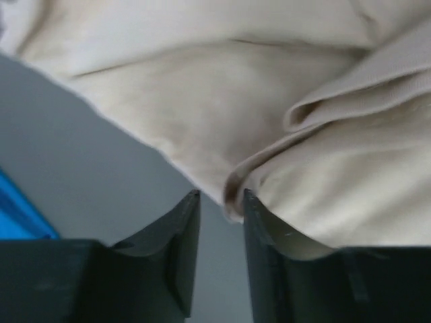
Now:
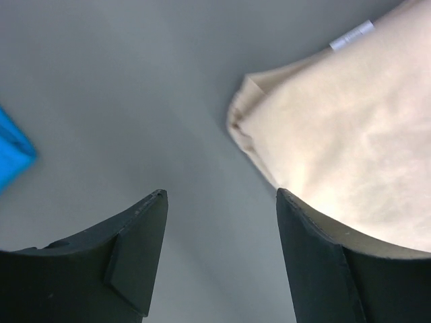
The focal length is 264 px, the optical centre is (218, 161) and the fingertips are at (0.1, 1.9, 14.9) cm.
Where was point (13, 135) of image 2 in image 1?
[44, 229]
